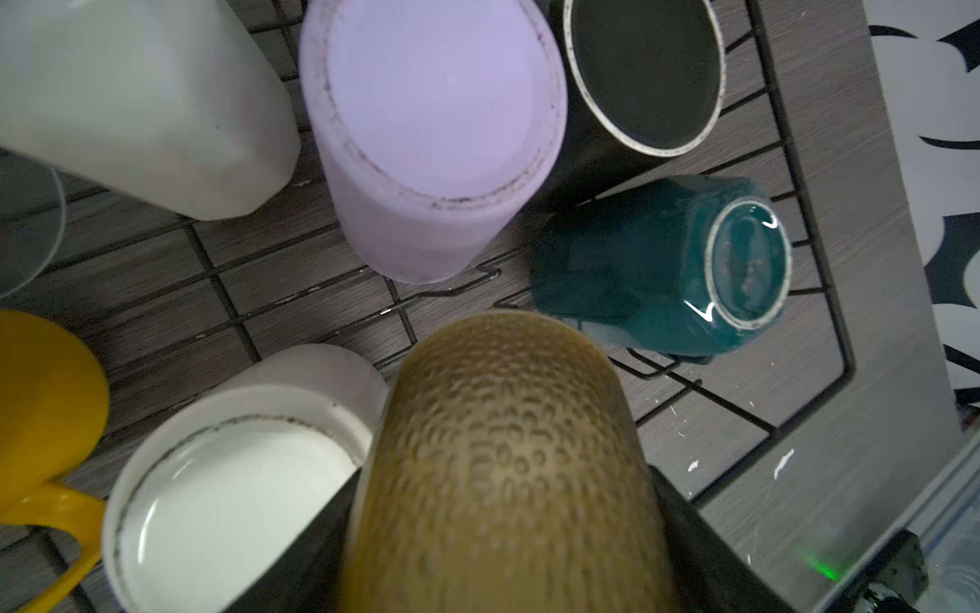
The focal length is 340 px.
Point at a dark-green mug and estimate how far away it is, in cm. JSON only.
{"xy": [661, 266], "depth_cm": 12.6}
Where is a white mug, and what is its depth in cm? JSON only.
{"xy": [222, 486], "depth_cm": 9.9}
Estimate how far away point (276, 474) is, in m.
0.104
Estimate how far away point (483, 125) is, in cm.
7.5
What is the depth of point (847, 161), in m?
0.365
